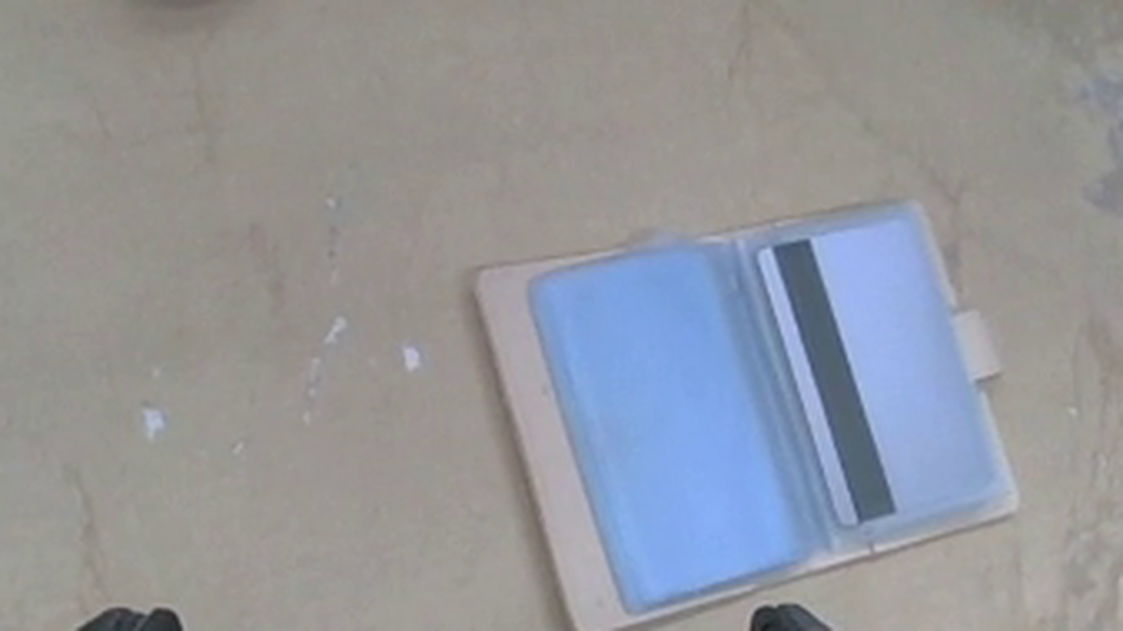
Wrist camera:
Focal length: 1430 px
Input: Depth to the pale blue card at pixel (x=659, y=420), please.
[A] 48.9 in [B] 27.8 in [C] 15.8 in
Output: C
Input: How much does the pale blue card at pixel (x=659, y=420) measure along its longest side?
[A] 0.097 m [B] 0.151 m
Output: A
